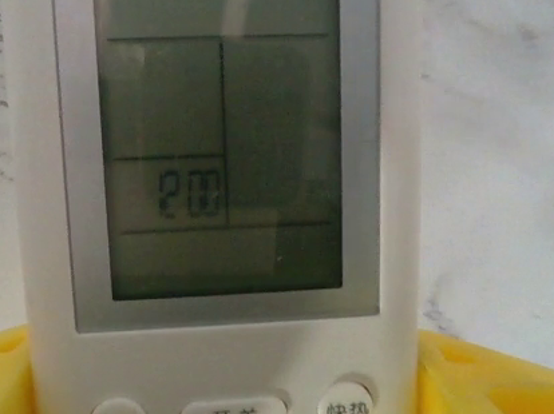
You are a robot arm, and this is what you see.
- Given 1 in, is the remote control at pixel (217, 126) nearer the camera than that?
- no
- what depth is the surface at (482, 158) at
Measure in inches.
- 6 in
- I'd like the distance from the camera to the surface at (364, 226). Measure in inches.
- 3 in
